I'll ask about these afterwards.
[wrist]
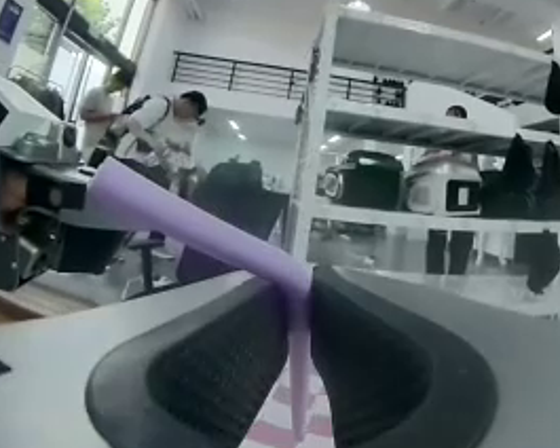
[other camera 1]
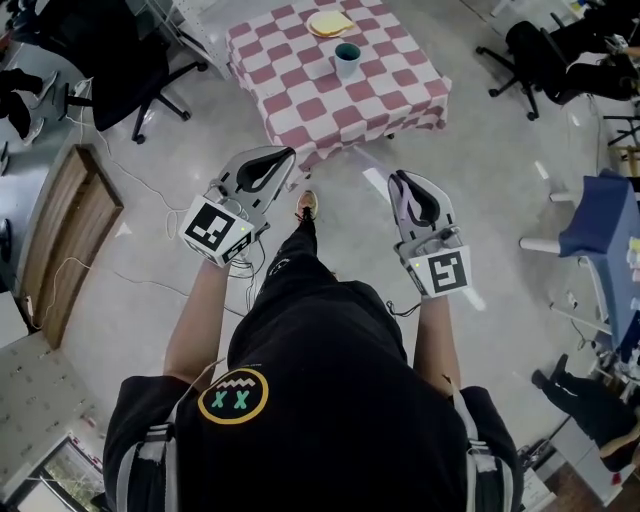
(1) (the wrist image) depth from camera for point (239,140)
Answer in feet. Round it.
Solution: 20 feet
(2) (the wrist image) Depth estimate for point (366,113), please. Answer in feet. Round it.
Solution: 4 feet
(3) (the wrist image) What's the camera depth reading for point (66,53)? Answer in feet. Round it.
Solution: 12 feet
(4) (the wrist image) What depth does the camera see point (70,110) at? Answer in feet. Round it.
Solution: 14 feet
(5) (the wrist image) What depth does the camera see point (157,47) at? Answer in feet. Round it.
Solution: 18 feet
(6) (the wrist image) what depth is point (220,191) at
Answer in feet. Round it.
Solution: 6 feet
